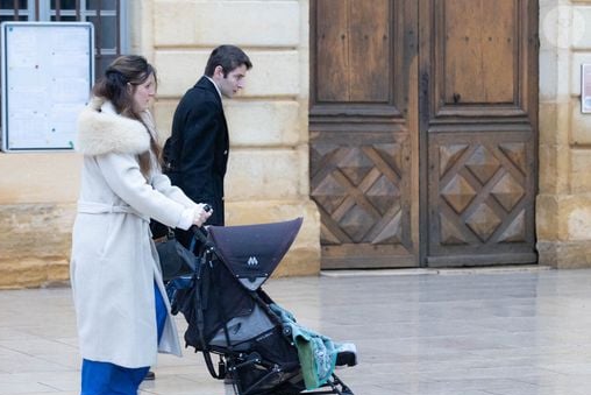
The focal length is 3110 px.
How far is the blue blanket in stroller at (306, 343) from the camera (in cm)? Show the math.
Endpoints: (275, 302), (313, 390)
Real size: about 40.8 cm
Size in the image = sqrt((313 - 275)^2 + (390 - 302)^2) = 96 px
Distance = focal length * real size / size in the image = 3110 * 40.8 / 96 = 1321.7 cm
